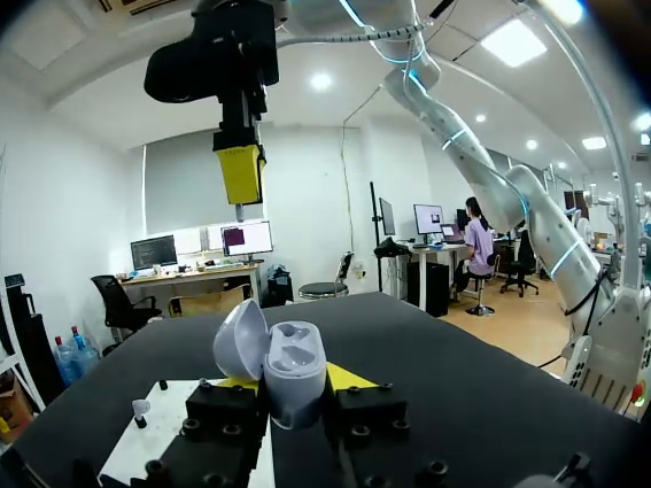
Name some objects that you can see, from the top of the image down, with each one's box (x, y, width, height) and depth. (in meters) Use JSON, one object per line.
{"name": "computer monitor", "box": [380, 197, 16, 38], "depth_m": 2.302}
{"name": "computer monitor", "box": [414, 204, 30, 30], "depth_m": 2.461}
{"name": "computer monitor", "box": [457, 209, 13, 23], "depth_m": 2.691}
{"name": "computer monitor", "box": [220, 222, 53, 34], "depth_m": 2.585}
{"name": "laptop", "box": [441, 224, 23, 21], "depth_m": 2.446}
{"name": "computer monitor", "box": [131, 235, 47, 35], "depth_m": 2.524}
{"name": "black office chair", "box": [299, 253, 55, 47], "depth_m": 1.688}
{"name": "black office chair", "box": [466, 253, 35, 63], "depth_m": 1.866}
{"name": "wooden desk", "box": [122, 264, 137, 39], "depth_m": 2.140}
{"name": "black office chair", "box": [91, 276, 71, 56], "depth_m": 1.722}

